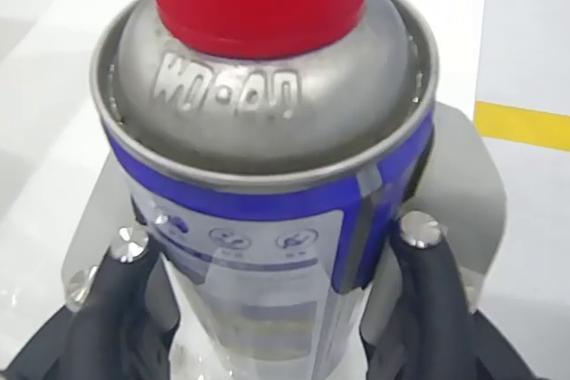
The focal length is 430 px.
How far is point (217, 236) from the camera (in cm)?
7.2
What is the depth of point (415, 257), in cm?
7.9
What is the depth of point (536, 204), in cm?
86.1
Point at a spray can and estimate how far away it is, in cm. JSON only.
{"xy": [264, 94], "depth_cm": 6.1}
